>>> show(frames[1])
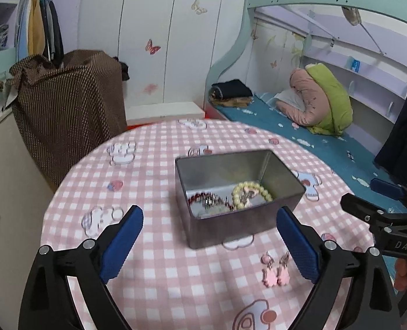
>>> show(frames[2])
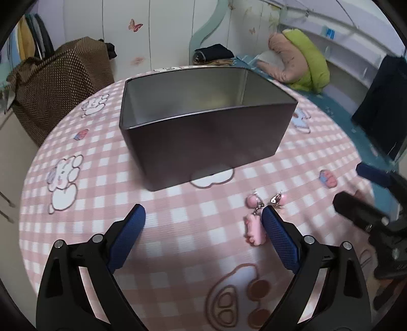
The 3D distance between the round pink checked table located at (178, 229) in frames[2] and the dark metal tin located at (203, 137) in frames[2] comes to 7.0 cm.
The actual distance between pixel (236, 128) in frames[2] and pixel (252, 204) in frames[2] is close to 6.4 cm.
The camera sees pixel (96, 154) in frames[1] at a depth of 31.4 cm.
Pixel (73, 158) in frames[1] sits 67.5 cm from the camera.
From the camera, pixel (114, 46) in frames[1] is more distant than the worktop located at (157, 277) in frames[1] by 84.7 cm.
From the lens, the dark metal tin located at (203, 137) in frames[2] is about 10.4 cm away.
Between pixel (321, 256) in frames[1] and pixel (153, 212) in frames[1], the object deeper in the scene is pixel (153, 212) in frames[1].
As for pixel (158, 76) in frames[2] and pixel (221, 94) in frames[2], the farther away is pixel (221, 94) in frames[2].
